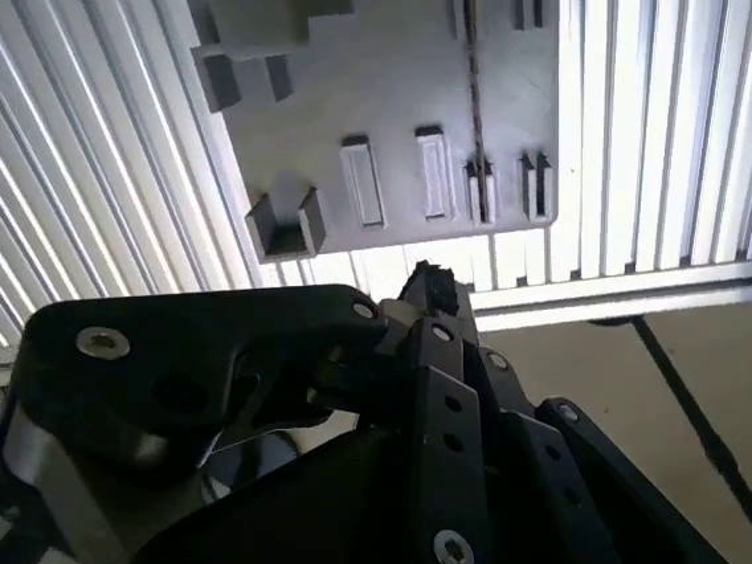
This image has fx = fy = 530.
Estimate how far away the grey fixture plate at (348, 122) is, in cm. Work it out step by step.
Real span ≈ 20.4 cm
Edges: (229, 130), (555, 130)
Span in the image = 555 − 229 = 326 px
Distance from the camera = focal length × real span / span in the image = 530 × 20.4 / 326 = 33.2 cm
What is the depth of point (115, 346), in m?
0.072
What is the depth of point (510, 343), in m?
1.350
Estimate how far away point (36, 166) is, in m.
0.347
